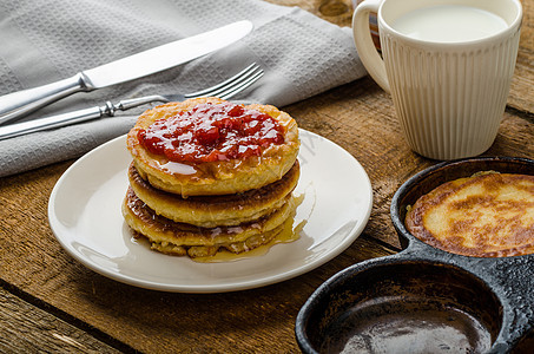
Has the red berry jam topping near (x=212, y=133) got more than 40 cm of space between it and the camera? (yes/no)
yes

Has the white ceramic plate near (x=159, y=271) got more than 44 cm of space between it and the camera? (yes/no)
yes

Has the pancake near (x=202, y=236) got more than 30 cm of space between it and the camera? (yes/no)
yes

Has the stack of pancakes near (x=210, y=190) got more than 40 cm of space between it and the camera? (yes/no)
yes

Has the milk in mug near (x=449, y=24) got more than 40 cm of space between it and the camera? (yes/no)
yes

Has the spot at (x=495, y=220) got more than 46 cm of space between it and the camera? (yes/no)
yes

